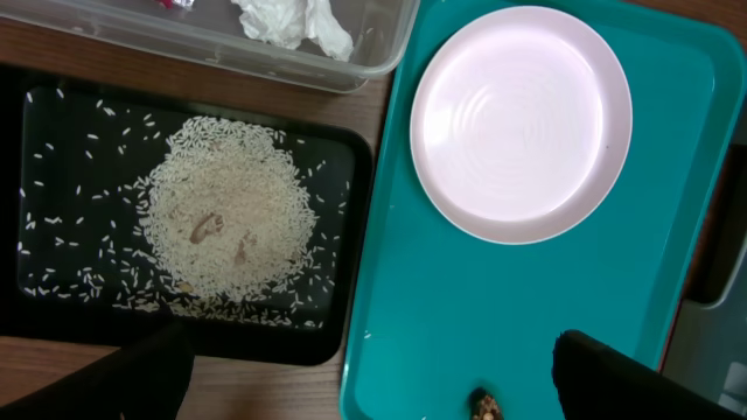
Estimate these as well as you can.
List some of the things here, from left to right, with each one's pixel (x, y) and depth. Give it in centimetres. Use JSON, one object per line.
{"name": "black tray", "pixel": [67, 140], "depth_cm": 28.0}
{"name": "white rice pile", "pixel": [229, 215], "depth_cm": 30.2}
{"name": "clear plastic container", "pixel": [263, 48], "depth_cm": 19.6}
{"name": "crumpled white tissue", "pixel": [284, 23], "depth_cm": 25.5}
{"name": "teal tray", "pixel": [441, 313], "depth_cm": 34.3}
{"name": "pink plate", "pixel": [522, 121], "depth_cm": 31.7}

